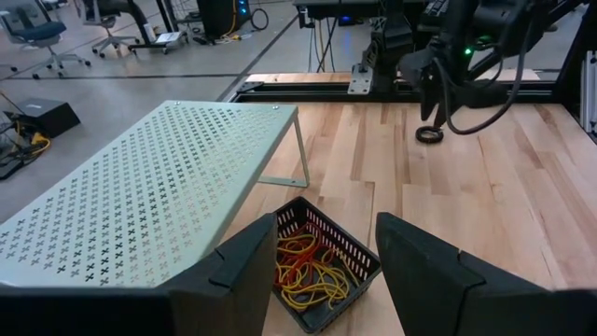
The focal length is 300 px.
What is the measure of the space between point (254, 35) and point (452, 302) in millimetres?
4826

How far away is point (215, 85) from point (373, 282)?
3.145m

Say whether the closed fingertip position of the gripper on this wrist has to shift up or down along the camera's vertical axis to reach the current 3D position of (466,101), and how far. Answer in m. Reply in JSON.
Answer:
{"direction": "up", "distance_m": 0.117}

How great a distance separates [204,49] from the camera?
4.129 meters

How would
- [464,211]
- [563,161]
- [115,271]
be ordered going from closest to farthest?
[115,271]
[464,211]
[563,161]

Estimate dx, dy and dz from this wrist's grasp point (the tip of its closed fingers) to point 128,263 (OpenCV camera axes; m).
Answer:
(-0.153, 0.058, 0.138)

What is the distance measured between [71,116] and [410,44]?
3.281 metres

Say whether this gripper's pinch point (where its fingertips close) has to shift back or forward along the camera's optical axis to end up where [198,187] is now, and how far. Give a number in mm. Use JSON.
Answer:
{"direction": "forward", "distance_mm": 205}

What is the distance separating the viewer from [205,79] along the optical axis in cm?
333.6

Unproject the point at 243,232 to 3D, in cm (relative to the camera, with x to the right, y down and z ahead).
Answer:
(-1.6, 1.8, 8.6)

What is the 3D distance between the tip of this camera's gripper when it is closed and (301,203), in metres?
0.319

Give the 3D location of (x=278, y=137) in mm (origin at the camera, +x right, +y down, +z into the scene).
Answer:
(-28, -41, 378)

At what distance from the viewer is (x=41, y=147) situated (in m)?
2.577

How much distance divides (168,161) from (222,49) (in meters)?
4.157

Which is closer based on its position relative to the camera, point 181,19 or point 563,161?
point 563,161

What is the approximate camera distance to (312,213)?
418 mm

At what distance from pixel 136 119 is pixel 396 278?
315.4 cm

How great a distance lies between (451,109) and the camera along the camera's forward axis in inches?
19.20

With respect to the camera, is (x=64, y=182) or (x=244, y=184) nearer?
(x=244, y=184)

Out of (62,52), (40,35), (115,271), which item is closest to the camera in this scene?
(115,271)

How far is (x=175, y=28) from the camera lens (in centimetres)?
448.2

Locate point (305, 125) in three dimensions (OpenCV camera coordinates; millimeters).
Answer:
(10, -101, 676)

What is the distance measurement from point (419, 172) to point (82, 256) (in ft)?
1.551

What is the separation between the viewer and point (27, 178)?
2245mm

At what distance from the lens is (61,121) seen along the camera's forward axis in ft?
9.066

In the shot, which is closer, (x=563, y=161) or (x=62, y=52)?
(x=563, y=161)

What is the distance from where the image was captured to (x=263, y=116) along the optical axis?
41.8 centimetres
